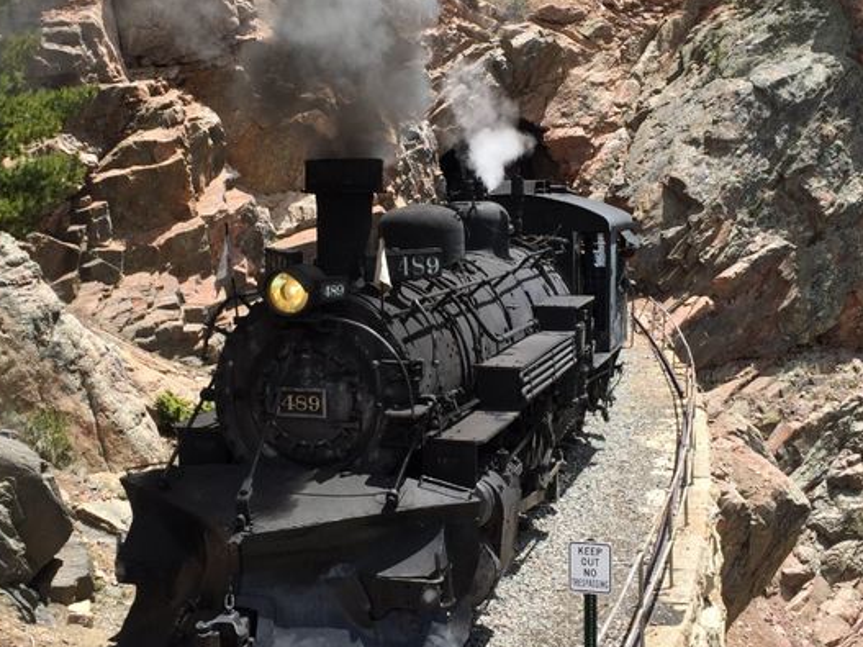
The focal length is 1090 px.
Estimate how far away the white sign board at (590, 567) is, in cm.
573.0
